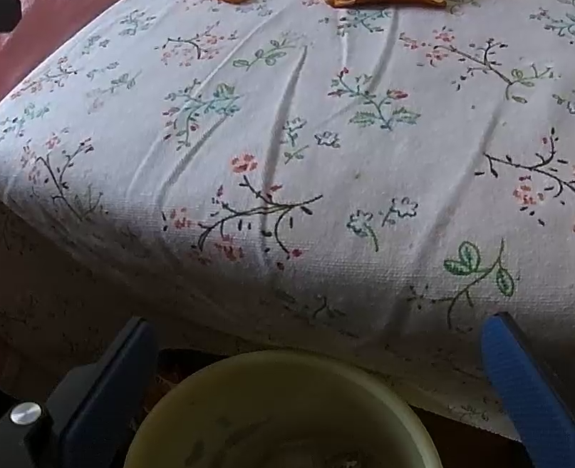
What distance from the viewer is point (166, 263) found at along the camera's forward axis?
0.595ft

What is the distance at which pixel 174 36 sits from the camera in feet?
0.87

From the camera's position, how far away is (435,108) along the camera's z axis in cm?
17.2

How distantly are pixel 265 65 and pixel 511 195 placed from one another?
5.64 inches

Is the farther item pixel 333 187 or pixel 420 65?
pixel 420 65

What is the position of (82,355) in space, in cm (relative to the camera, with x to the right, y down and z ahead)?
(-19.0, 11.4, 36.4)

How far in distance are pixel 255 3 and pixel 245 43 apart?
2.38 inches

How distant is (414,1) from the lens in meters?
0.23

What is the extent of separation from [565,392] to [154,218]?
0.491 feet

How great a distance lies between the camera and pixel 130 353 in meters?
0.09

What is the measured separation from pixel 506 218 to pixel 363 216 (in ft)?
0.16

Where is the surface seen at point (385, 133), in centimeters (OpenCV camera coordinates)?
(3.9, -3.9, 16.7)

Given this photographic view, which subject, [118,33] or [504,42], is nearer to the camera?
[504,42]

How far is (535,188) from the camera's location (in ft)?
0.44

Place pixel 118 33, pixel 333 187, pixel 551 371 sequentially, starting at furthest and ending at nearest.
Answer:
pixel 118 33, pixel 333 187, pixel 551 371

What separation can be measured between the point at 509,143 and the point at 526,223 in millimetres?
42

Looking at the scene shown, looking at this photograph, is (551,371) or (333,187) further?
(333,187)

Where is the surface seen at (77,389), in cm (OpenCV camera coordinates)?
(-4.3, 3.2, 7.9)

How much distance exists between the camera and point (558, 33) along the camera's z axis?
0.642 ft

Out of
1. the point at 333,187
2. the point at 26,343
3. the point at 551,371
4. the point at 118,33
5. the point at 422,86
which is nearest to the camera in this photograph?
the point at 551,371

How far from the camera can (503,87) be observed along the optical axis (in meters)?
0.17

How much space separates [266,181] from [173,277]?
0.206 feet

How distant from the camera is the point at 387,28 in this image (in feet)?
0.73
